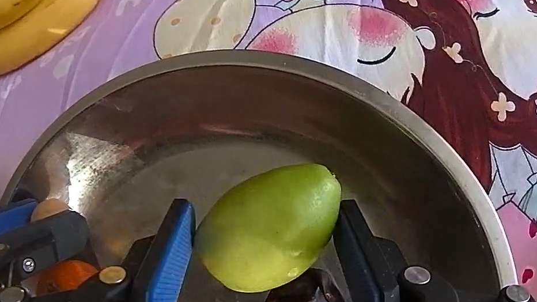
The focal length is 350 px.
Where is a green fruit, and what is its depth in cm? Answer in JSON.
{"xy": [268, 229], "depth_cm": 10.1}
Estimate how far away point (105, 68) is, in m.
0.19
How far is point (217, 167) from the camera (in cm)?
16.0
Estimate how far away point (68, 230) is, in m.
0.12
